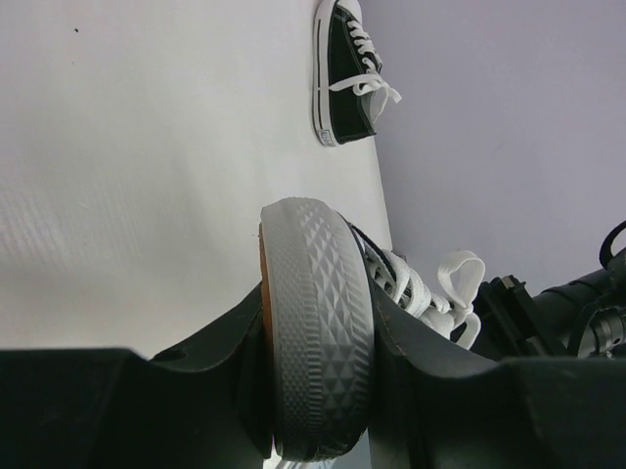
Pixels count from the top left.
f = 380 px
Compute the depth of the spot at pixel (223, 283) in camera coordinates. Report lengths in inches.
Roughly 13.8 inches
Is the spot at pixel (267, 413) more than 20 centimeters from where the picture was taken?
No
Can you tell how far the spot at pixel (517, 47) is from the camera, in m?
Roughly 0.650 meters
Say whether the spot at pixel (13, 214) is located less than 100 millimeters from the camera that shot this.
No
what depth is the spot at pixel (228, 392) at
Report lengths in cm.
Roughly 6.5 centimeters
